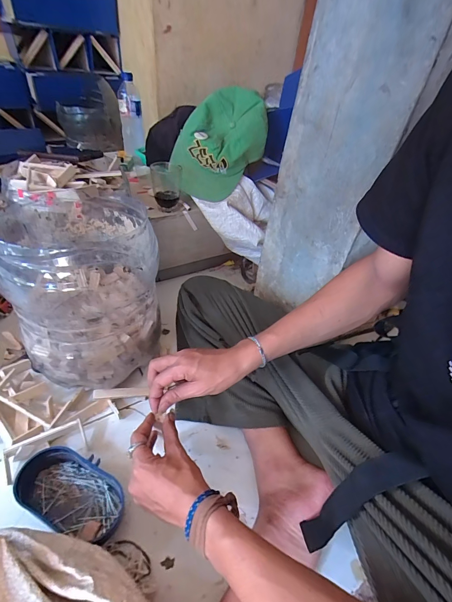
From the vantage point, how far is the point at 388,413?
0.363m

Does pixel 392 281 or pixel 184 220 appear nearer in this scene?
pixel 392 281

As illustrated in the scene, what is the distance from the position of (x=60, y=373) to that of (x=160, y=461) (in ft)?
0.810

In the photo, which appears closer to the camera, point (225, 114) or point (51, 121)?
point (225, 114)

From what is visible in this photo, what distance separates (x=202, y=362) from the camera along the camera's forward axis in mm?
420

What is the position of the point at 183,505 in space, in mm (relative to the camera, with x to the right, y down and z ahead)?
(-47, 229, 339)

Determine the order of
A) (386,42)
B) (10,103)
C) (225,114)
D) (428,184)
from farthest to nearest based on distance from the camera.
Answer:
(10,103)
(225,114)
(386,42)
(428,184)

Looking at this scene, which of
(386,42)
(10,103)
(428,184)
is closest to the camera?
(428,184)

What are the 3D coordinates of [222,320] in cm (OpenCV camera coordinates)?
(-0.7, 3.8, 58.1)

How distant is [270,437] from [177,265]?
50.2 cm

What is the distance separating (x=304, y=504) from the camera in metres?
0.412

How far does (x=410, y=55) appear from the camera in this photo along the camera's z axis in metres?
0.367

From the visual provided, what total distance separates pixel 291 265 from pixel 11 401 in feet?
1.858

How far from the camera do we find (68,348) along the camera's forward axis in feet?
1.557

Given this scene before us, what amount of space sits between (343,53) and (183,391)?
0.536m

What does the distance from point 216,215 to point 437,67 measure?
467 mm

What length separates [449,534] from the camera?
0.862 ft

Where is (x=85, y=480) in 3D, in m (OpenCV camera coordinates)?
(-0.213, 0.272, 0.460)

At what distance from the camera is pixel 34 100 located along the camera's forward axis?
1.086 m

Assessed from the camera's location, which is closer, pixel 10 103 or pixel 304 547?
pixel 304 547

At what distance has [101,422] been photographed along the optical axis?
536 millimetres

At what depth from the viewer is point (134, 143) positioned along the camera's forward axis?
38.15 inches

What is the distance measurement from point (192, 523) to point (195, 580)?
148 millimetres
